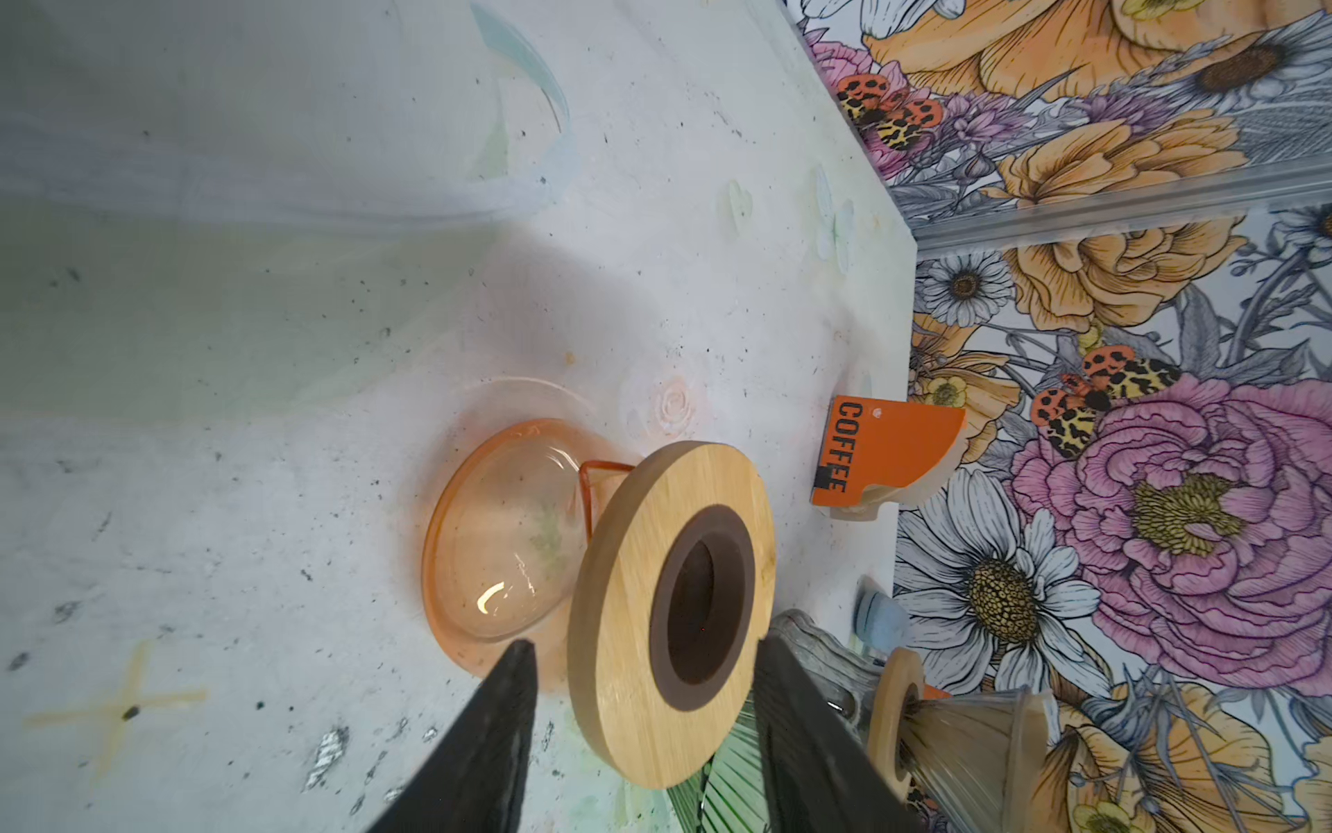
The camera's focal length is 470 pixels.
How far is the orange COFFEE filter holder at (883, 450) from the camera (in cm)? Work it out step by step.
Physical size ≈ 9.4 cm
Edges: (884, 503), (896, 400)
Apparent size = √((896 − 884)² + (503 − 400)²) = 104 px
Distance from the camera = focal length × physical size ÷ apparent size = 470 × 9.4 ÷ 104 = 42.5 cm
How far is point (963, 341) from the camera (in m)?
0.752
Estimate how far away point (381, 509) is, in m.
0.173
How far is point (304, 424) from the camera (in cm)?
15.5
